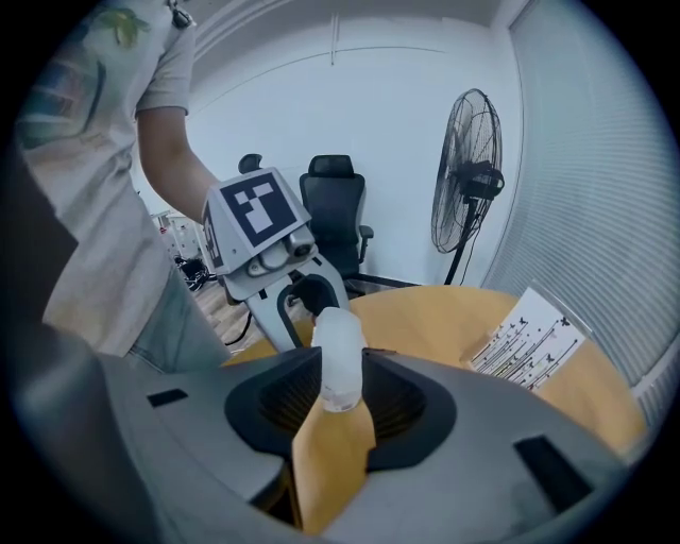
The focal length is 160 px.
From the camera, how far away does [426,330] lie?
0.236 meters

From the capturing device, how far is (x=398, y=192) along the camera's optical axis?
1163 mm

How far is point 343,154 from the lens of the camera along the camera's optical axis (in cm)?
115.5

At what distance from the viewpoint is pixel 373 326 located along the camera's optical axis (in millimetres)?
247

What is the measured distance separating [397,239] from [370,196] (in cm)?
44.4

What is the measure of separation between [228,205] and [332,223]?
126.0 cm

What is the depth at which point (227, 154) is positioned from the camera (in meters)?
1.398

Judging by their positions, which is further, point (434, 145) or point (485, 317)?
point (434, 145)

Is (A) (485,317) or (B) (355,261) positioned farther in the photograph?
(B) (355,261)

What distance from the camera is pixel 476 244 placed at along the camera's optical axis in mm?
1004

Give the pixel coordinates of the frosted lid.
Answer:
(338, 350)

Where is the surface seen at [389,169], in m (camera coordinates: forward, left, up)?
(1.102, -0.370, 0.779)

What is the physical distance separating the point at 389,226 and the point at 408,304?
1158 mm

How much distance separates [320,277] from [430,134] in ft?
4.548

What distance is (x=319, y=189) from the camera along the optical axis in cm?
123.1

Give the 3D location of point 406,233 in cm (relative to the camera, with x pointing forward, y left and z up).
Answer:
(129.9, -55.3, 31.1)

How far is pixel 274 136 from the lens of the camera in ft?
4.013

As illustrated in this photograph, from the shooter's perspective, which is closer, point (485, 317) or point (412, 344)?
point (412, 344)
